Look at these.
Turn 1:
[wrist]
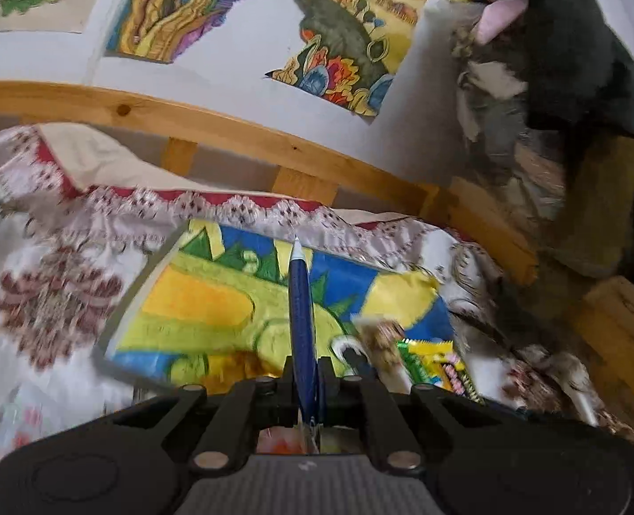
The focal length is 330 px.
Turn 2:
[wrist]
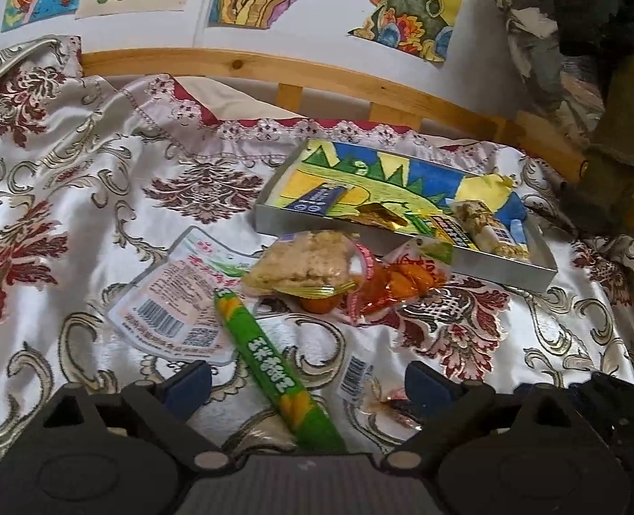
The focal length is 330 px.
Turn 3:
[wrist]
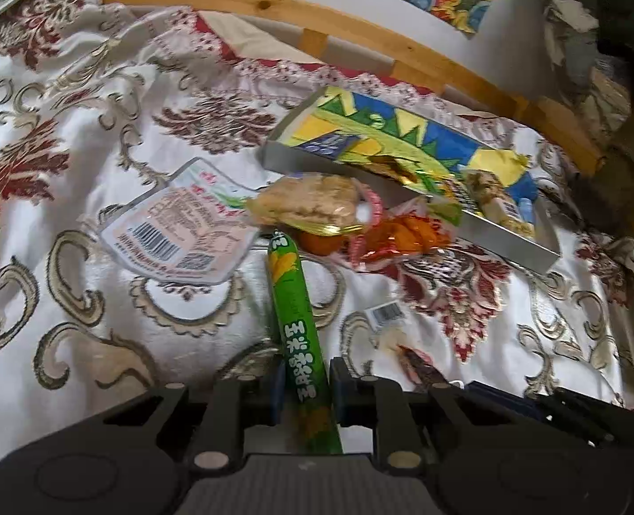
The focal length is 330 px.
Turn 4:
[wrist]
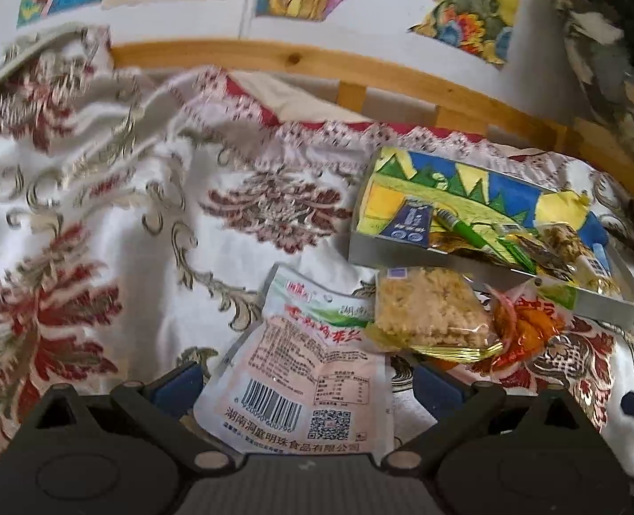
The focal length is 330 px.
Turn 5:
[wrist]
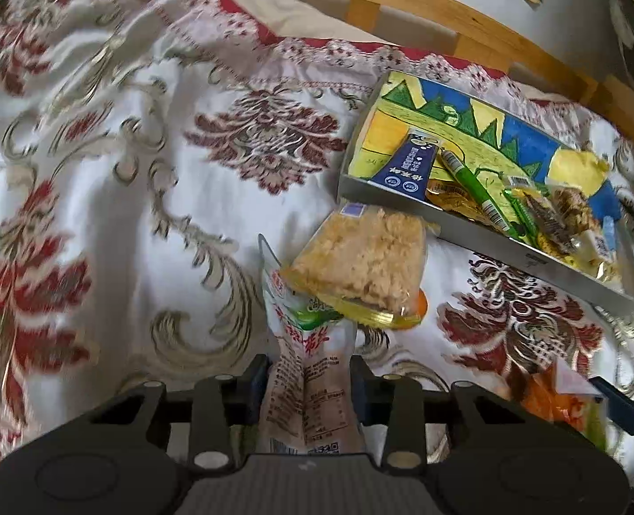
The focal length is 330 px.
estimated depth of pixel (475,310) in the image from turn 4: 188 millimetres
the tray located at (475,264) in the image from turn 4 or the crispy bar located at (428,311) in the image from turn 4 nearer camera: the crispy bar
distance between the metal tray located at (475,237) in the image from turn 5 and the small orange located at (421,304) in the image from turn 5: 92 millimetres
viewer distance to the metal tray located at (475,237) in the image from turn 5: 247 millimetres
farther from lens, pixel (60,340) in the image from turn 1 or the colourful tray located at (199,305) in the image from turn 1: the colourful tray located at (199,305) in the image from turn 1
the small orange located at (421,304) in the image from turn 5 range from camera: 199 millimetres
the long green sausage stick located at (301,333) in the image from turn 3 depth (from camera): 144 millimetres
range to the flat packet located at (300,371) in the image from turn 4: 175 millimetres
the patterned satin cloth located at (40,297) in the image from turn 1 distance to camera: 244 millimetres
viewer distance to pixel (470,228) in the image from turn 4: 330 millimetres
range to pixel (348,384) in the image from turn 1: 100 millimetres
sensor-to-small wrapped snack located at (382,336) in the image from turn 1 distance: 331 millimetres
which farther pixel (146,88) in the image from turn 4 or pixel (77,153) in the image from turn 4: pixel (146,88) in the image from turn 4
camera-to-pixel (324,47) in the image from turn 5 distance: 374 millimetres
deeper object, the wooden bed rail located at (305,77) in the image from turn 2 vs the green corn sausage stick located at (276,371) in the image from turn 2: the wooden bed rail
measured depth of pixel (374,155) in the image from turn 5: 319 millimetres
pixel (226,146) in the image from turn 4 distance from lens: 413 millimetres
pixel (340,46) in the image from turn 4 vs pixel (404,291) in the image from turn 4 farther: pixel (340,46) in the image from turn 4
